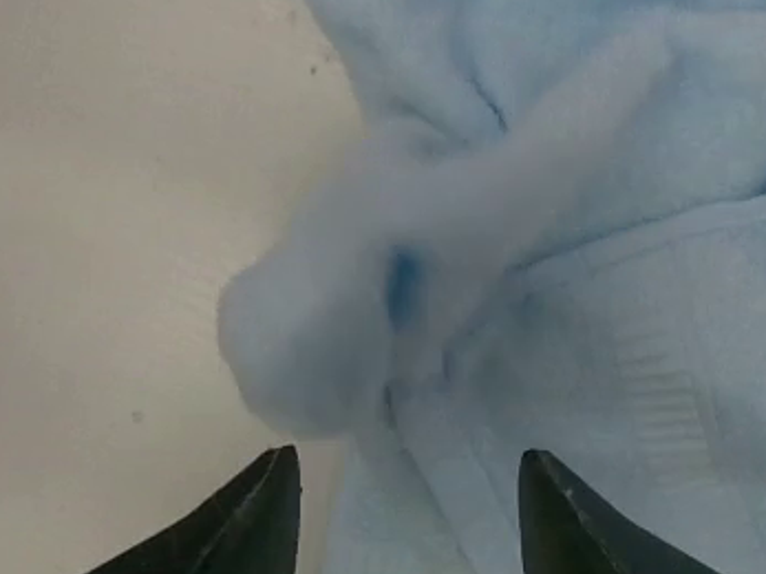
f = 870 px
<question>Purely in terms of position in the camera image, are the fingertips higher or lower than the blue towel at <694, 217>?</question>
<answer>lower</answer>
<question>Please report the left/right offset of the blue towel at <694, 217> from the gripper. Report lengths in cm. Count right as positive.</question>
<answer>8.6</answer>
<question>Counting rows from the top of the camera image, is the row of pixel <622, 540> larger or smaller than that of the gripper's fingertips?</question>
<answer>larger</answer>
